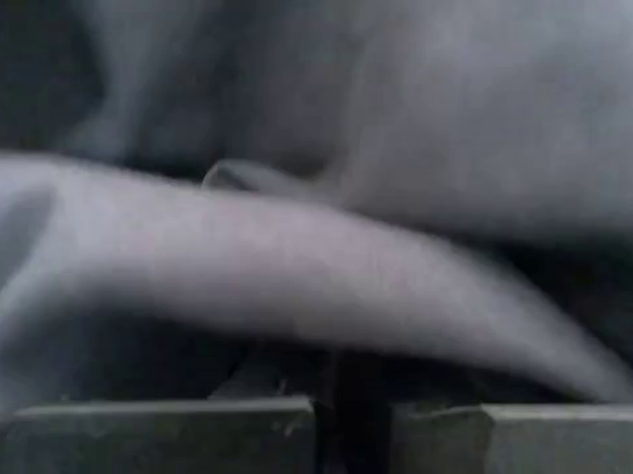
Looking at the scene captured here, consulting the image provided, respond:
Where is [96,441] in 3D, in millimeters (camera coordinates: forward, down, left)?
(34, 17, 18)

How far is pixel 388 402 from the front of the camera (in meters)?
0.06

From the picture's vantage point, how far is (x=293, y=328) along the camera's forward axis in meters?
0.07

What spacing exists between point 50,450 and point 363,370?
0.05 metres

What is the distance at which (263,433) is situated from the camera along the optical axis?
35 millimetres

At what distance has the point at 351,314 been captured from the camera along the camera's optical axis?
0.07 meters

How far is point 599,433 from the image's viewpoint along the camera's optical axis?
0.04m

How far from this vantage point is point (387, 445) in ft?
0.21

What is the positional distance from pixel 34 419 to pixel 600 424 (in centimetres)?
4.6

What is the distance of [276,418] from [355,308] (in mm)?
32

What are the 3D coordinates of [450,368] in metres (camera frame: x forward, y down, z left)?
(0.069, 0.021, -0.021)

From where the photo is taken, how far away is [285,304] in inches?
2.59

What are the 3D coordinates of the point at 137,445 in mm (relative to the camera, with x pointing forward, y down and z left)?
(34, 17, 15)

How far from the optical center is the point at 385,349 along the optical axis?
68mm

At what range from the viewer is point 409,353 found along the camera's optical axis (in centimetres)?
6.7
